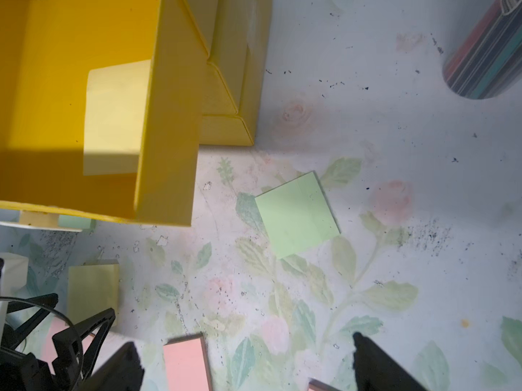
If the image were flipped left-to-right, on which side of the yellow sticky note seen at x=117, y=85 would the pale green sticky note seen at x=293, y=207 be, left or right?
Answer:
left
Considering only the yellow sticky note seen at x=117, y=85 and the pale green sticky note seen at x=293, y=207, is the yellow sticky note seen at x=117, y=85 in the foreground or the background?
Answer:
the foreground
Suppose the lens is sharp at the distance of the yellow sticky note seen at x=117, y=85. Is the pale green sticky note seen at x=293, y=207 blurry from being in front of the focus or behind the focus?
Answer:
behind the focus
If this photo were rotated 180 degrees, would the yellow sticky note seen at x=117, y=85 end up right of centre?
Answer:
yes
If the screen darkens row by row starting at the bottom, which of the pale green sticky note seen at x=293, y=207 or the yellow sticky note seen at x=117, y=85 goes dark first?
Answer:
the pale green sticky note
